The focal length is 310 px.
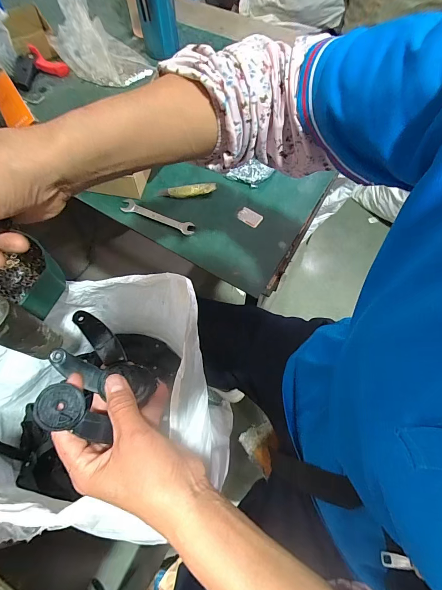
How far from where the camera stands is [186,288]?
409 millimetres

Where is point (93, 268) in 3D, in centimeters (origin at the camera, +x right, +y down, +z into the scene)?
(-46.0, -9.5, 112.6)

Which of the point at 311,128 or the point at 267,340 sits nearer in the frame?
the point at 311,128

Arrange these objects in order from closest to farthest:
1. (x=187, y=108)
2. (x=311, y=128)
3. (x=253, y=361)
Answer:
(x=187, y=108), (x=311, y=128), (x=253, y=361)

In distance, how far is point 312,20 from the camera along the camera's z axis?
122.1 cm

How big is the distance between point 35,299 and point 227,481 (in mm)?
858

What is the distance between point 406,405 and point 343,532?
21.7 centimetres

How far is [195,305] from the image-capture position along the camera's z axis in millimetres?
403

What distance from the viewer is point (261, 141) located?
0.900 feet

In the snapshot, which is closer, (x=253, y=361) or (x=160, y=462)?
(x=160, y=462)

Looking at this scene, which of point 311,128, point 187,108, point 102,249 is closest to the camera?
point 187,108

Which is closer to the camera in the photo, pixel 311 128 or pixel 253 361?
pixel 311 128

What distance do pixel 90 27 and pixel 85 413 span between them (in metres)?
0.691

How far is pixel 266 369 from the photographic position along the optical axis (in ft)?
1.784

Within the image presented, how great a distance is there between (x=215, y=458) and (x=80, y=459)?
0.590 metres

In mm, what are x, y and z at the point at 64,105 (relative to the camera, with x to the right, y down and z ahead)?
(-294, -355, 589)

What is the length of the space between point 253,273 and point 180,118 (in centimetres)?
29.5

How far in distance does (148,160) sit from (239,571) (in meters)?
0.293

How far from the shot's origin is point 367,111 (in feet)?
0.688

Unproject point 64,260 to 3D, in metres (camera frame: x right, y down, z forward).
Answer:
(-0.587, -0.128, 1.174)

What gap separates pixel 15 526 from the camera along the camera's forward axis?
0.288m

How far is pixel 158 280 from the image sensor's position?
1.436 ft

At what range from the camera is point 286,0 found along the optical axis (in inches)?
44.63
